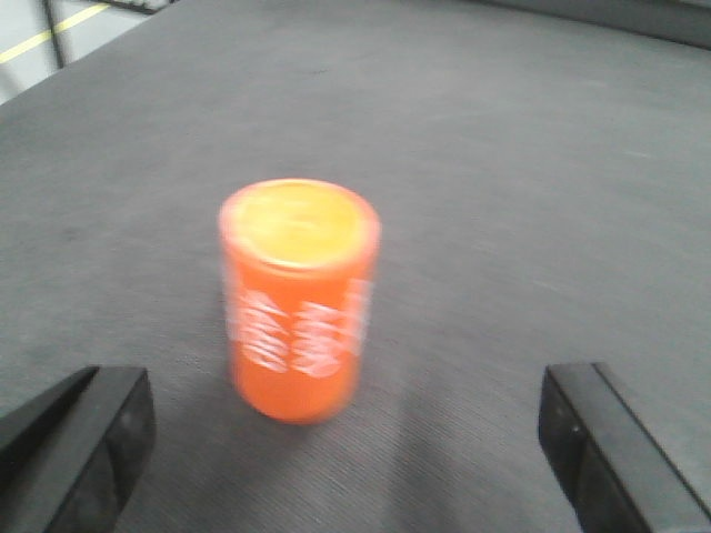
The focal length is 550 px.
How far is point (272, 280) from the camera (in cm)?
15.4
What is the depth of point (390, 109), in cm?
39.8
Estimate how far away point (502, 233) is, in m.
0.307
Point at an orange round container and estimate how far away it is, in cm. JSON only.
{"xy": [300, 238], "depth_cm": 15.9}
